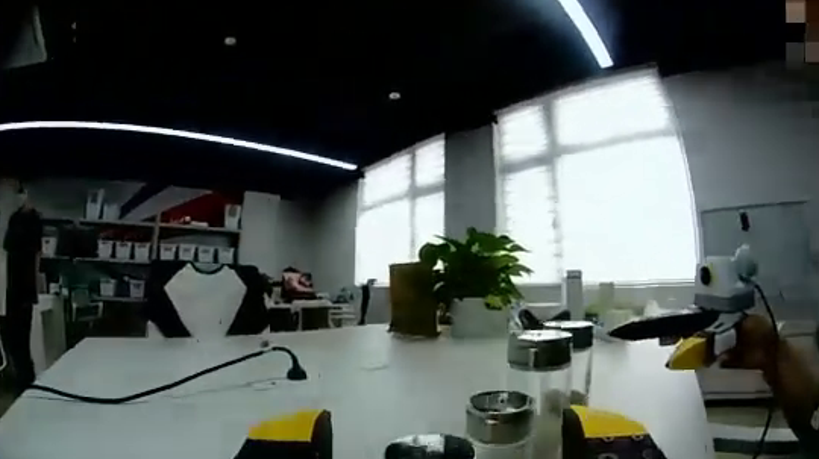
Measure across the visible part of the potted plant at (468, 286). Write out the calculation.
True size ~ 30.4 cm
Endpoints: (437, 300), (522, 263)
Apparent size = sqrt((522 - 437)**2 + (300 - 263)**2) = 93 px
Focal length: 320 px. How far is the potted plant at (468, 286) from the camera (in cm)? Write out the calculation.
Distance = focal length * true size / apparent size = 320 * 30.4 / 93 = 104.6 cm
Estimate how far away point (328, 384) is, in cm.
48.6
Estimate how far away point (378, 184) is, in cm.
419.2
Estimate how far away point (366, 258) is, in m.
4.250
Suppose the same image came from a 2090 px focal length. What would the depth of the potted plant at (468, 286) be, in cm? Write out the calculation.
Distance = focal length * true size / apparent size = 2090 * 30.4 / 93 = 683.2 cm
